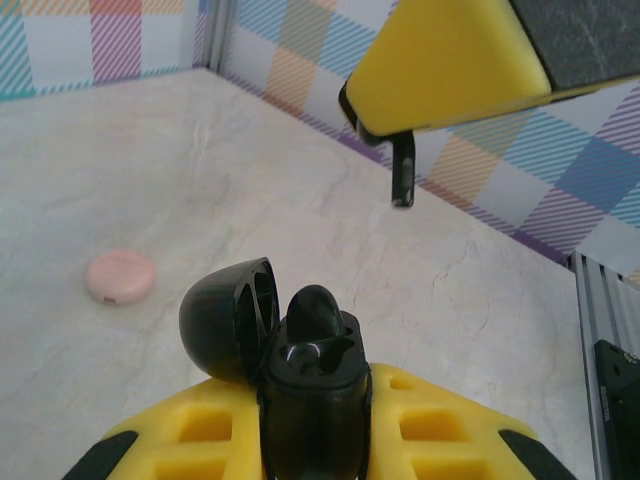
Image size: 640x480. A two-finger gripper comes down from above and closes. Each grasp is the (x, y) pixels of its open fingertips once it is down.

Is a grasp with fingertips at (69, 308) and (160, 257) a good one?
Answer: Yes

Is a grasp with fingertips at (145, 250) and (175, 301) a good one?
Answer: No

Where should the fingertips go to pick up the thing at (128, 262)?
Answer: [[70, 284], [167, 281]]

